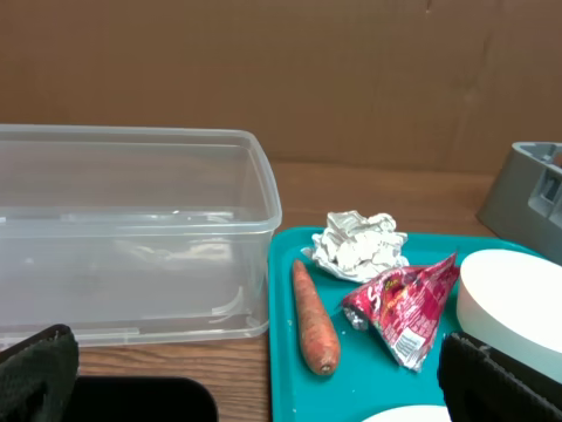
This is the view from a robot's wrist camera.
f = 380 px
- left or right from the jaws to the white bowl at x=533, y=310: right
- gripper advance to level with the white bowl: 15.8 centimetres
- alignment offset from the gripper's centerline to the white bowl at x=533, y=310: right 21.1 centimetres, down 12.3 centimetres
